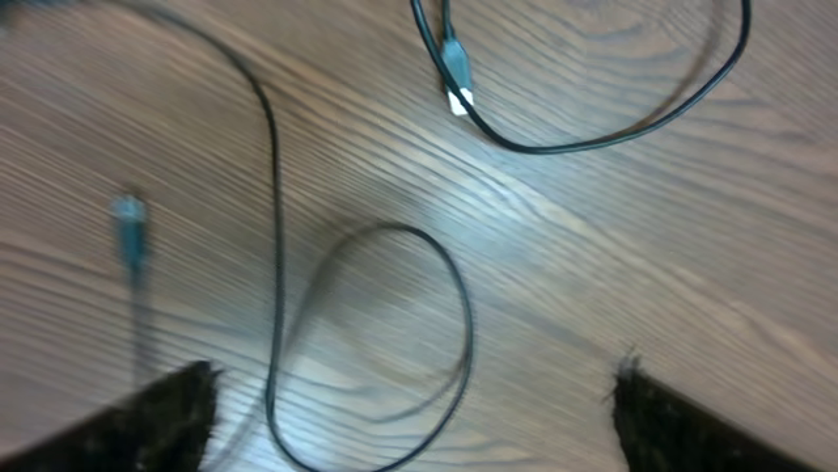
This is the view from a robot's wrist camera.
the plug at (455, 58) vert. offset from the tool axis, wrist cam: 6 cm up.
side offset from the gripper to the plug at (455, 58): 2 cm to the right.
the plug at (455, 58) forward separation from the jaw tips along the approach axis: 20 cm.
